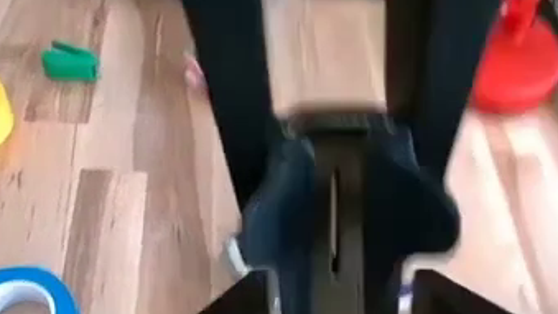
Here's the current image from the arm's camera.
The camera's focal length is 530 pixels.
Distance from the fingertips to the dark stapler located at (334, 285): 18 millimeters.
